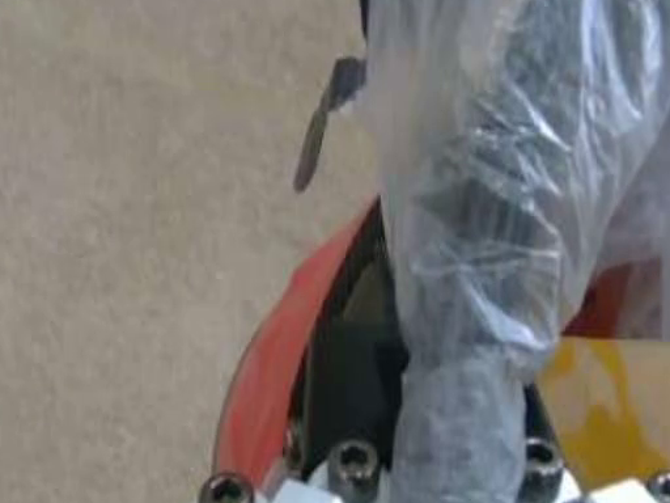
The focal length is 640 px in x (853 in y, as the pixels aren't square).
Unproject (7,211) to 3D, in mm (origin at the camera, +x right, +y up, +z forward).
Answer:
(-284, 25, 559)

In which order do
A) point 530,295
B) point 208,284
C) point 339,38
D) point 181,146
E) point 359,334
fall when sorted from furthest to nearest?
point 339,38, point 181,146, point 208,284, point 359,334, point 530,295

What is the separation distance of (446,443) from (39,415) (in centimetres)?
46.5

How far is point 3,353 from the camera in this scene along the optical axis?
49.4 centimetres

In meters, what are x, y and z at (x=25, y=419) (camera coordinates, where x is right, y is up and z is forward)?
(-0.232, -0.095, 0.475)

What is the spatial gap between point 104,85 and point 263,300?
0.245 metres

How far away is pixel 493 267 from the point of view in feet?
0.299

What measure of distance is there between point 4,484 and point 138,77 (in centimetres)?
37.3

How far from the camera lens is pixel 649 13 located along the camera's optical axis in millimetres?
91

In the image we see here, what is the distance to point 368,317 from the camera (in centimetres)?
13.2

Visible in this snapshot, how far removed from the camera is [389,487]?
0.311 feet

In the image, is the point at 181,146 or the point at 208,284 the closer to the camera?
the point at 208,284

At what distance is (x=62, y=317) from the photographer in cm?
53.0

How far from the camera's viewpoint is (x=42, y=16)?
0.695 meters

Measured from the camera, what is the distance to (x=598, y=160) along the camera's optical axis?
0.297ft

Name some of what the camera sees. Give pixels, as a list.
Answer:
- crinkled clear liner (501, 102)

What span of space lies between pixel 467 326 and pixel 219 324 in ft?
1.702

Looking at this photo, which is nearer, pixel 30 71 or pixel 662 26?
pixel 662 26
